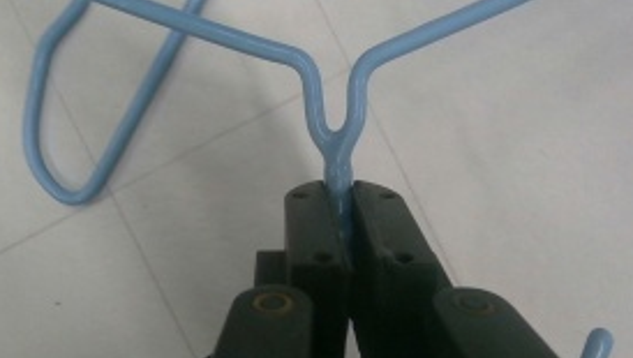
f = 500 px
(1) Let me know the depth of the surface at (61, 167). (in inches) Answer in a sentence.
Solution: The surface at (61, 167) sits 6.7 inches from the camera.
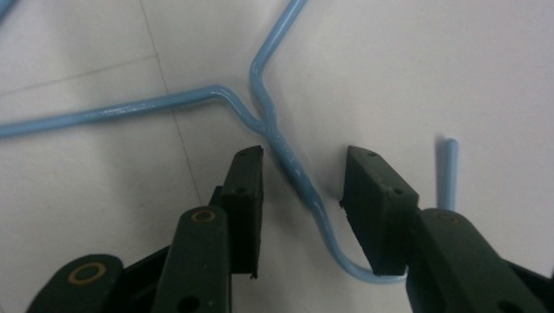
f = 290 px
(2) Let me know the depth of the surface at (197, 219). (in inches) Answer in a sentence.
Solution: The surface at (197, 219) sits 2.7 inches from the camera.
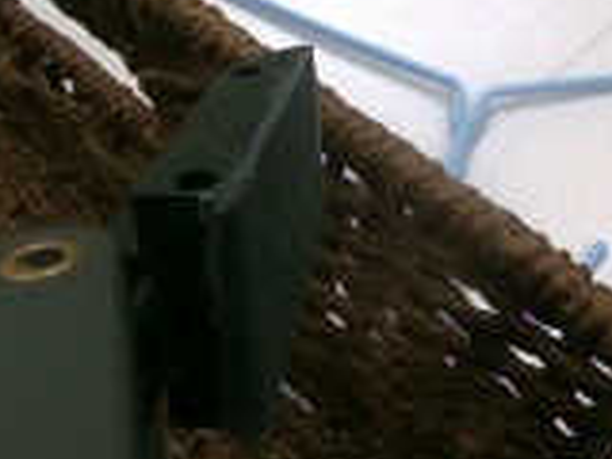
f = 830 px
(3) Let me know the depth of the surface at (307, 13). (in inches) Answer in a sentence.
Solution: The surface at (307, 13) sits 13.3 inches from the camera.
